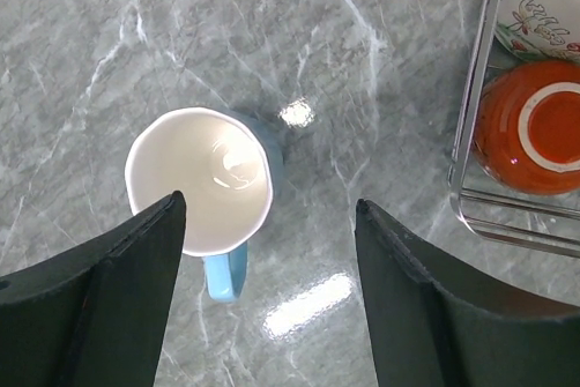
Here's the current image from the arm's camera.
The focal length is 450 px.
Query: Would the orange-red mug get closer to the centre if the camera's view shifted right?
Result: yes
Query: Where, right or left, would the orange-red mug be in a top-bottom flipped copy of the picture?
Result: right
